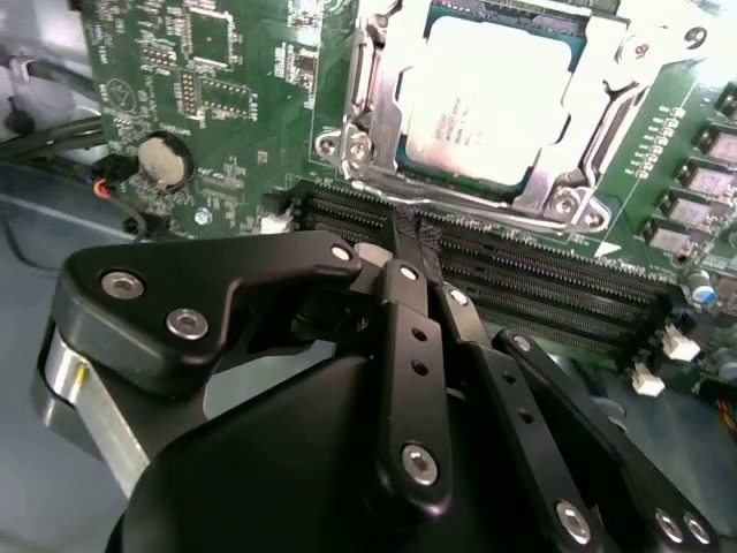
How far is point 237,65 from me, looking through this camera (inches)?
6.0 inches
How far is the motherboard seen at 230,69 from me, looking through this camera (inches)?
6.1 inches
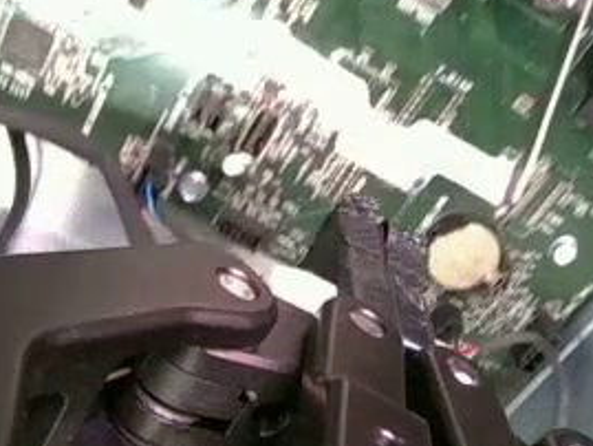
How far is point 113,363 from me, looking through this camera (inches)?
3.9 inches
How far is the thin metal locking lever seen at 561,71 from me, looking through this camera (inches)?
8.4 inches
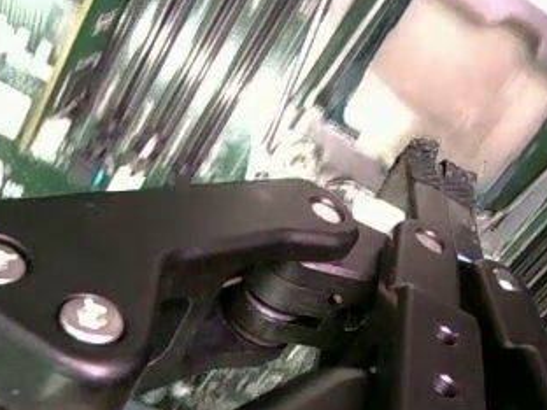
How far is point 42,216 from me, looking through this camera (inches)?
3.3 inches
How far is point 505,55 from me, looking through this camera (inches)?
6.2 inches
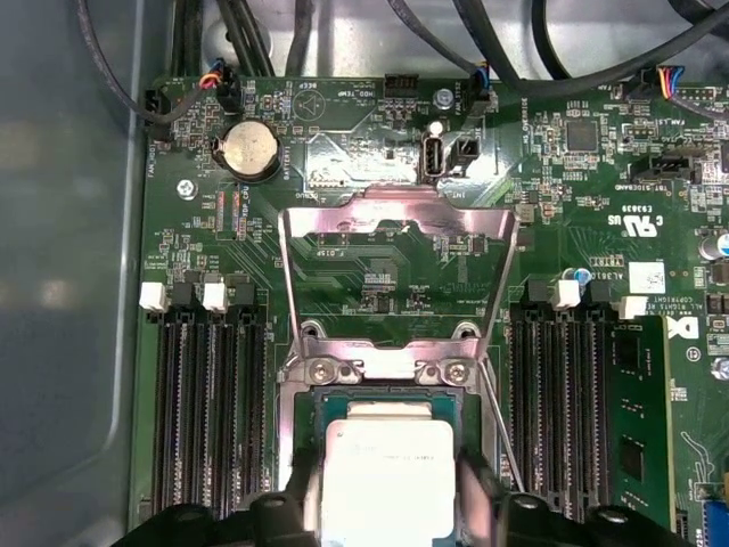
How far is the cpu seen at 388,456 from me, looking through this camera (inches)?
5.9 inches
How far is point 22,67 from me, looking through this camera (inches)?
4.3 inches
